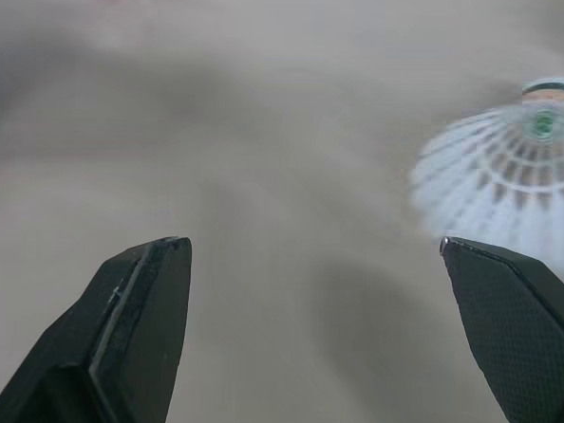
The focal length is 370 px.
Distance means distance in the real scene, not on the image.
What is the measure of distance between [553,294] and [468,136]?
0.381ft

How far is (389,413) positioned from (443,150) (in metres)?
0.12

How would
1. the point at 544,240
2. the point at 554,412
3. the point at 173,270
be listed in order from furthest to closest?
the point at 544,240
the point at 173,270
the point at 554,412

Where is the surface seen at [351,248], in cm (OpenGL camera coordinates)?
(2.6, -1.3, -13.7)

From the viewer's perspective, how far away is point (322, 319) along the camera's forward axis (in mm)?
117

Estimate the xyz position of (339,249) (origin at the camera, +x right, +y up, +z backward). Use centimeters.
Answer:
(2.1, -1.4, -13.7)

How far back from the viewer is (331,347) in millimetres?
108

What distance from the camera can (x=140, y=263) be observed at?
7.3cm

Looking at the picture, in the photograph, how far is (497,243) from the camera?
138 mm

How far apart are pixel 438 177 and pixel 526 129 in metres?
0.05

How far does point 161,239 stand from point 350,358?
0.06m

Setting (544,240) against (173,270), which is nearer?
(173,270)

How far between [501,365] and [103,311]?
78mm

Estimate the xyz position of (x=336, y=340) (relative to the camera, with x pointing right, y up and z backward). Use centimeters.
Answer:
(1.6, -3.8, -11.0)

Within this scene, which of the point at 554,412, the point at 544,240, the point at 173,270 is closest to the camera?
the point at 554,412

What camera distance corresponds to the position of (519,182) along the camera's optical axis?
0.15 m

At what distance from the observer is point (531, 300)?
0.07 metres

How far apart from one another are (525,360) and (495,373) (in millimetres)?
11

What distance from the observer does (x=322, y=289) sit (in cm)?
12.6

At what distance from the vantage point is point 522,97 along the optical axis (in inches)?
6.70

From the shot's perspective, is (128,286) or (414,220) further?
(414,220)

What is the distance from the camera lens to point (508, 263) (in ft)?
0.24

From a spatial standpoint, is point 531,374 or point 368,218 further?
point 368,218
